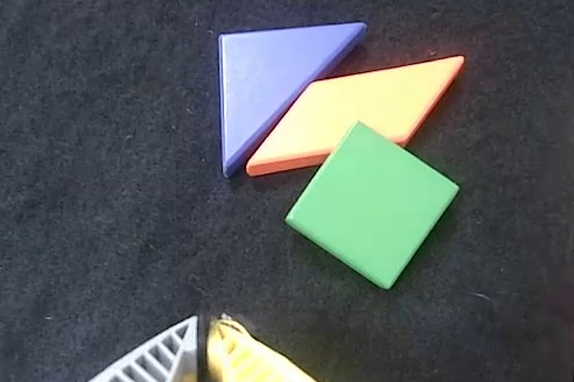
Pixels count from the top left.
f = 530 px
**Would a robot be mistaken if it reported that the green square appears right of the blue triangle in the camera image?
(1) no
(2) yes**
(1)

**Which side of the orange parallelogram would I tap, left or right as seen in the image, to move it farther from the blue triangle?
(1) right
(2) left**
(2)

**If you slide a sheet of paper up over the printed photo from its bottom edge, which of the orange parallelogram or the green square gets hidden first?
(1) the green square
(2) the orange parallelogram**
(1)

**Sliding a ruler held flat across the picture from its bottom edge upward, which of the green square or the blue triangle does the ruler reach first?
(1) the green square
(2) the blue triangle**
(1)

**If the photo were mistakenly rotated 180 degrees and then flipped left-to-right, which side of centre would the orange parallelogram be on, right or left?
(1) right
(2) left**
(1)

